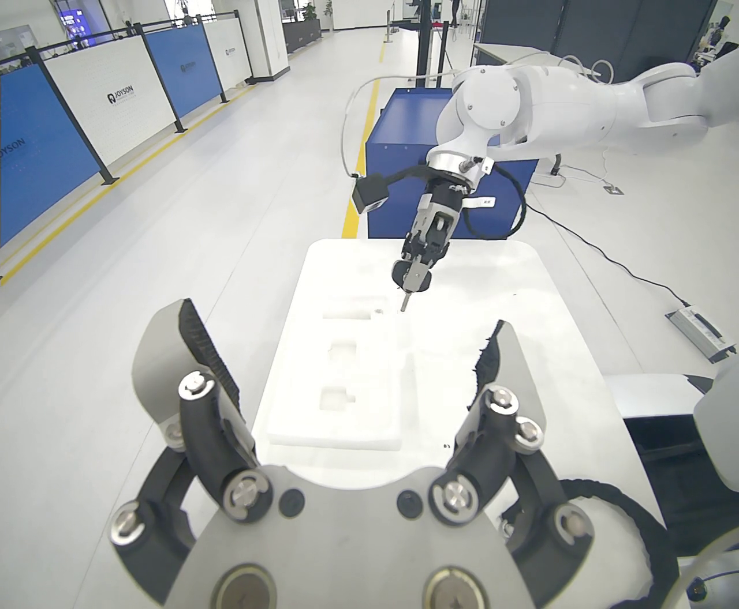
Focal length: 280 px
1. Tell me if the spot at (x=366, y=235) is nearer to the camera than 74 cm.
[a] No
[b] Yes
a
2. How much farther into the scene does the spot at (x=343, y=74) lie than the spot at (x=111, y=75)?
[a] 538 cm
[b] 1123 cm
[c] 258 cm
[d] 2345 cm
c
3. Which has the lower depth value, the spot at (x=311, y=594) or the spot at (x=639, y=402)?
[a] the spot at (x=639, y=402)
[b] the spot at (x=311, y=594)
b
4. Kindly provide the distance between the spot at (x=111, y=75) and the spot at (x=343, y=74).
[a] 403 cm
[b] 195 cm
a
